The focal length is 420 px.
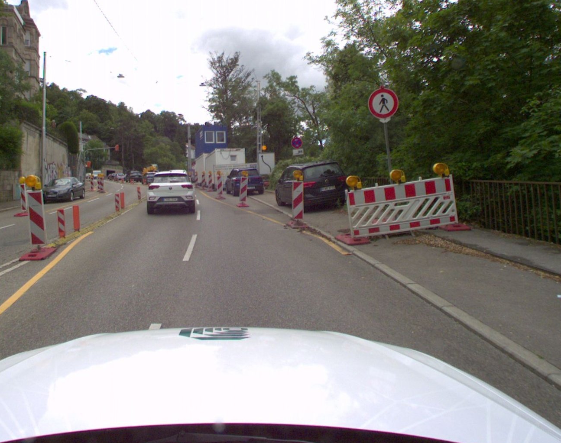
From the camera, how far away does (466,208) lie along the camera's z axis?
954 centimetres

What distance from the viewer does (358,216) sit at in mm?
12185

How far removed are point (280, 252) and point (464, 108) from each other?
6.02 m

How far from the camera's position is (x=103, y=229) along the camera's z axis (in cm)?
1081

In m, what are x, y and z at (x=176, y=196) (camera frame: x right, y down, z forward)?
(-3.64, -0.83, 14.07)

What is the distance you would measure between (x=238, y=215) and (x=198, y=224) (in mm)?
2334

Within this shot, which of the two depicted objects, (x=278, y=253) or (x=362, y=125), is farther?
(x=362, y=125)

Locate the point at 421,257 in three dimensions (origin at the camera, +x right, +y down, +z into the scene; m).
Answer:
(2.12, 0.50, 7.16)

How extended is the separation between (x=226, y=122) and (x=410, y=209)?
3389 centimetres

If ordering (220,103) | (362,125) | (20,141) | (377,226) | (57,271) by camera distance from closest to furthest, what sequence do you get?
1. (57,271)
2. (377,226)
3. (362,125)
4. (20,141)
5. (220,103)

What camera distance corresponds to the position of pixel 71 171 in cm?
3784

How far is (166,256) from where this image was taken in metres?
7.49

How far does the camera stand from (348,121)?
15514mm

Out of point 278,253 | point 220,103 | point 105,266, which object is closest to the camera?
point 105,266

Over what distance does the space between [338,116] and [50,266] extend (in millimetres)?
12320

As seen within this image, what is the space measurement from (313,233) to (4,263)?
6.70 m

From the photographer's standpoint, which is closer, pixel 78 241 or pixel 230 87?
pixel 78 241

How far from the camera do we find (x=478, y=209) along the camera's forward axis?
9.32 m

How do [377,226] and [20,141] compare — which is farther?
[20,141]

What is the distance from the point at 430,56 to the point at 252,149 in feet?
91.7

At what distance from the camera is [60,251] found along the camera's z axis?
7.84m

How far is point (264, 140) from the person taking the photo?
125ft

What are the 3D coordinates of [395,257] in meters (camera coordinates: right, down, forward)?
(1.78, 0.53, 7.34)
